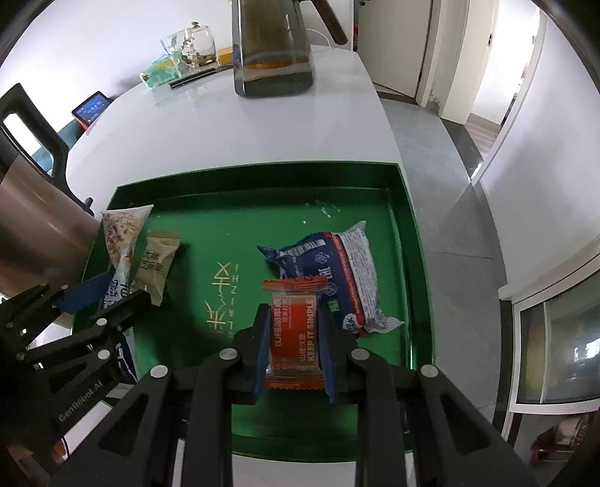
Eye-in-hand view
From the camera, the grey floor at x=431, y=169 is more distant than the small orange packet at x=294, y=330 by 1095 millimetres.
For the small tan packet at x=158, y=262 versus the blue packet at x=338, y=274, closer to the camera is the blue packet.
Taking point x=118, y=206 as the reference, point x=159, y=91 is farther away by 208 millimetres.
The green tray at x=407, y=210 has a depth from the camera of 161 millimetres.
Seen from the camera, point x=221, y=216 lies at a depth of 205 millimetres.
